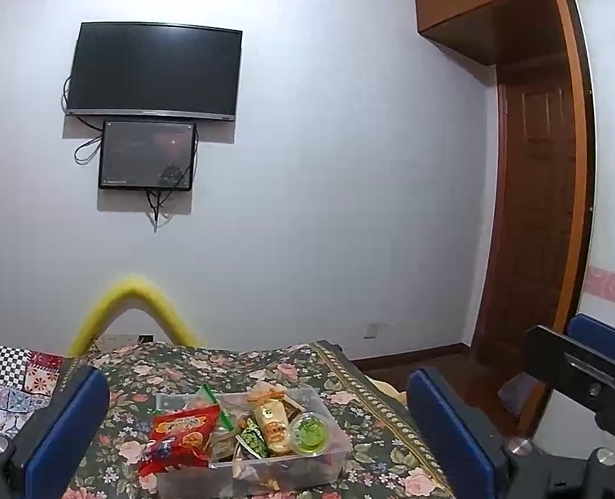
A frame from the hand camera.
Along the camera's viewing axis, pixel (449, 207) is 2.13 m out.
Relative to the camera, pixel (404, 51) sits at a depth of 1.83 m.
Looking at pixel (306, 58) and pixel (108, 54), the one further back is pixel (306, 58).
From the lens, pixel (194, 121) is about 1.41 m away.
